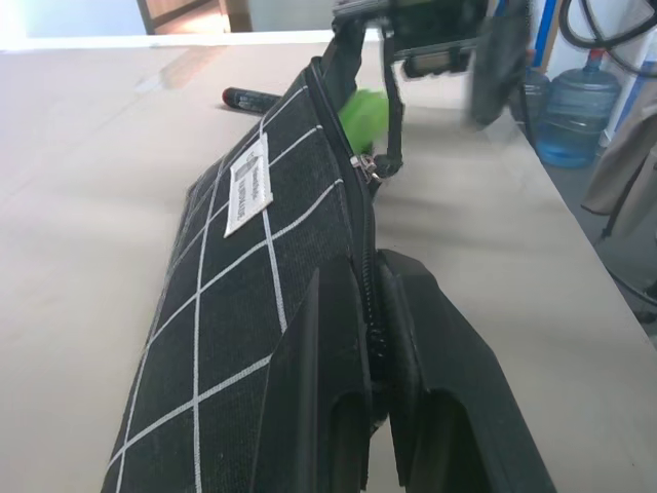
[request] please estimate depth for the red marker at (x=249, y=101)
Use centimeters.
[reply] 38.4
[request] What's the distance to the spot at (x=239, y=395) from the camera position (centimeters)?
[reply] 11.5
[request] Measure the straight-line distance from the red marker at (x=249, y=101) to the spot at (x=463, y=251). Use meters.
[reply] 0.257
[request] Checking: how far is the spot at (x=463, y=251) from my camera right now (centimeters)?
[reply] 23.4
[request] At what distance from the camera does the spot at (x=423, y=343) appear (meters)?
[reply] 0.063
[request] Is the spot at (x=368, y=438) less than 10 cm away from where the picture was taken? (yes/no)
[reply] yes
